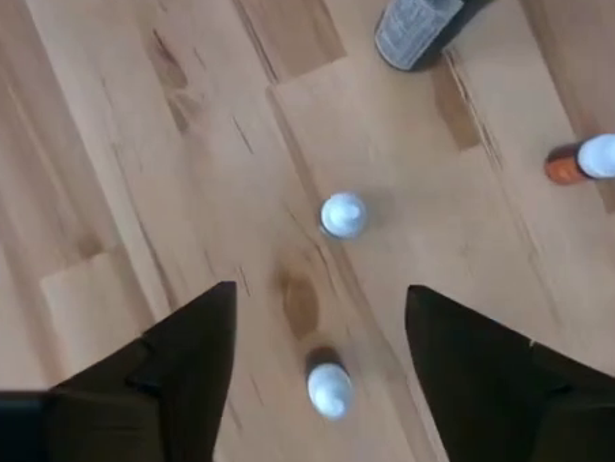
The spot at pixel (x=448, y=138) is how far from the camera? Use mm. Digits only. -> 212
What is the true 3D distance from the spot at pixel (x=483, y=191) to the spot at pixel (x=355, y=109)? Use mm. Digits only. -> 72
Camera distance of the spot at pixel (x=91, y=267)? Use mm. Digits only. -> 201
